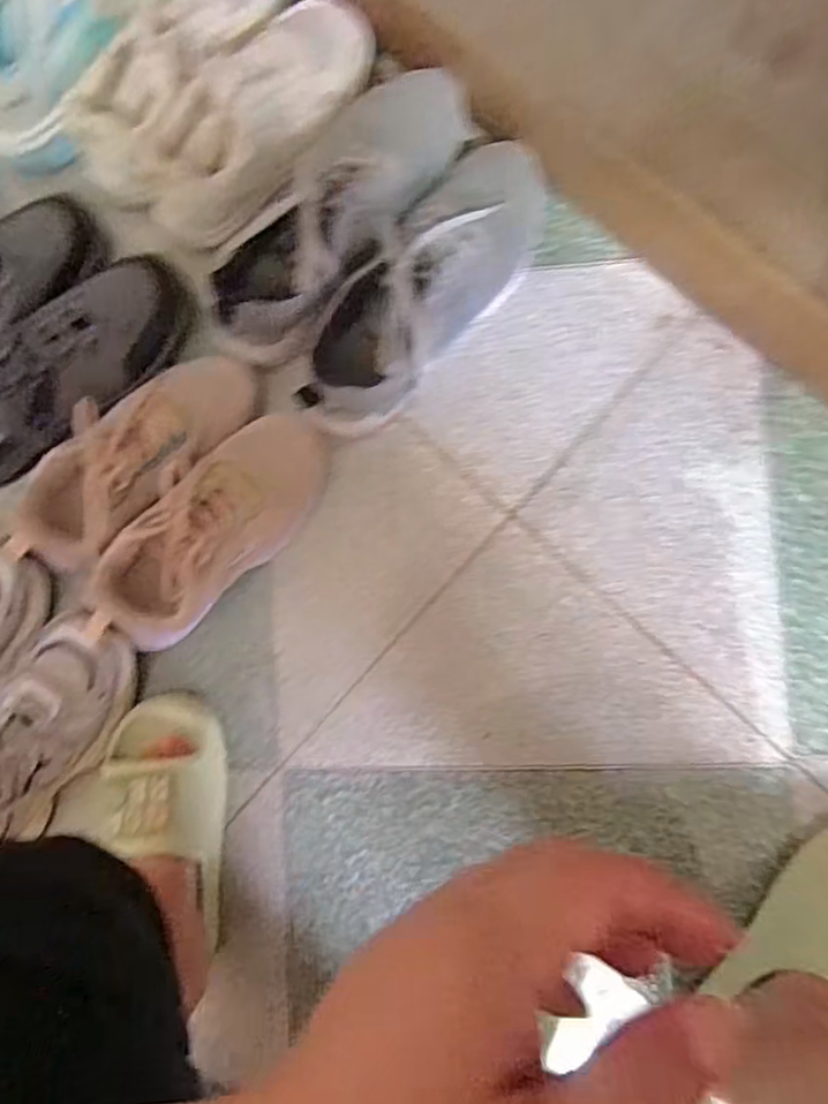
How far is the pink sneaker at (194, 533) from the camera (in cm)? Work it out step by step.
Edges: (111, 623), (319, 430)
Actual span across the line of sight: about 24.3 cm
Apparent span = sqrt((319 - 111)^2 + (623 - 430)^2) = 284 px
Focal length: about 710 px
Depth = focal length * actual span / apparent span = 710 * 24.3 / 284 = 60.8 cm
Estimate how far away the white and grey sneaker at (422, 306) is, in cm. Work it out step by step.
Edges: (537, 166), (307, 412)
Actual span across the line of sight: about 28.1 cm
Apparent span = sqrt((537 - 307)^2 + (412 - 166)^2) = 337 px
Depth = focal length * actual span / apparent span = 710 * 28.1 / 337 = 59.2 cm
